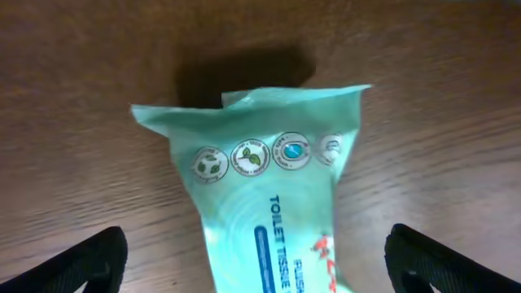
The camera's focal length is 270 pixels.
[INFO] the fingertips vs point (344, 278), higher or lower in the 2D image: higher
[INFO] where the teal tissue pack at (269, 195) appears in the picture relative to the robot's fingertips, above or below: above
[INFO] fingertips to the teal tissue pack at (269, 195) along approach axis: 1cm
